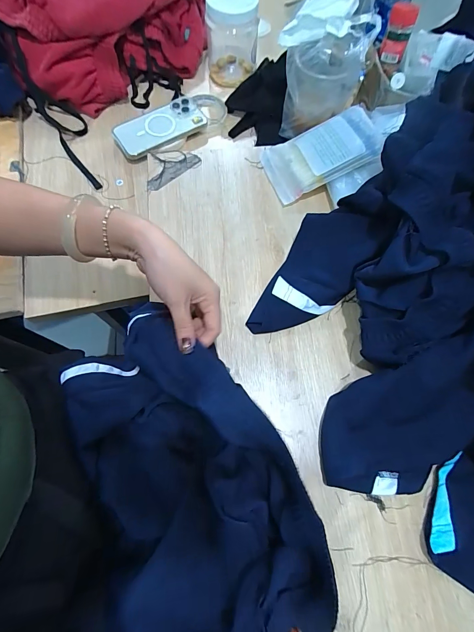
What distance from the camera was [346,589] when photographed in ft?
1.078

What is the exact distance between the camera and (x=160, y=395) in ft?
1.206

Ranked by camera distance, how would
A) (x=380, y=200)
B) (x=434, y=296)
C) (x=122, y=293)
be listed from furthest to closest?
(x=122, y=293)
(x=380, y=200)
(x=434, y=296)

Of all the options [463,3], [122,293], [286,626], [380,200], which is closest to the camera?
[286,626]

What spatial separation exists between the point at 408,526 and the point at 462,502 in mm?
65

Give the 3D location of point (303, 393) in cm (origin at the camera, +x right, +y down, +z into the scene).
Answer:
(8.7, 10.0, 40.2)

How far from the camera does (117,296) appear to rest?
1.593 ft

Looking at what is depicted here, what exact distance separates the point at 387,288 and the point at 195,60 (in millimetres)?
607

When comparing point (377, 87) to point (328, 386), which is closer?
point (328, 386)

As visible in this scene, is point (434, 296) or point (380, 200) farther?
point (380, 200)

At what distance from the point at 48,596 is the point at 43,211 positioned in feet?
1.203

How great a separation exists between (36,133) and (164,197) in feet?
1.049

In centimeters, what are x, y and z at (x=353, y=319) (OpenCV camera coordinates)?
(16.4, 0.5, 43.7)

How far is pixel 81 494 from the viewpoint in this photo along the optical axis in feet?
1.099

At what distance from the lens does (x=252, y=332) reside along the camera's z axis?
42.8cm

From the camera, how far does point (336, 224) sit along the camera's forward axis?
423mm

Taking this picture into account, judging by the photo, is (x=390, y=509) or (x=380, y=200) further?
(x=380, y=200)

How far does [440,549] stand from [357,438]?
0.133 meters

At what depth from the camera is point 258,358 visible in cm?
41.9

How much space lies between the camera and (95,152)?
0.566 metres

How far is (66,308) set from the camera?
48.0 cm

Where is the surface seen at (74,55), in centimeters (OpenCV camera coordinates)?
(-28.2, -45.5, 56.7)

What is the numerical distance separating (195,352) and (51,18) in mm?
610
